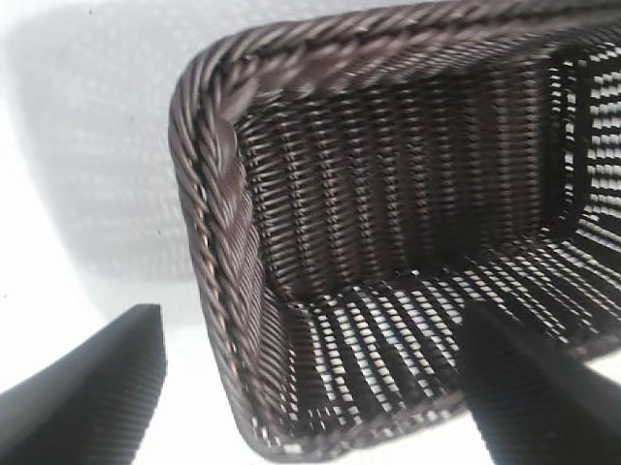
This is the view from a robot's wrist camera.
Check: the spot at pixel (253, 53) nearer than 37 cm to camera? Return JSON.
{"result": true}
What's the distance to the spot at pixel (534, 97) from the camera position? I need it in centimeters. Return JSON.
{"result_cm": 28.2}
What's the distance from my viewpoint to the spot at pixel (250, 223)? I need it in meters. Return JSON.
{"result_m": 0.236}
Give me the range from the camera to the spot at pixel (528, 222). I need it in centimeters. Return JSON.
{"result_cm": 30.2}
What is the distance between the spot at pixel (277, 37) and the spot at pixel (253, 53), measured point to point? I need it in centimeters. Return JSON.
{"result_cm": 0.9}
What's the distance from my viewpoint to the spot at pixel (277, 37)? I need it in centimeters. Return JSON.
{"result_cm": 15.2}
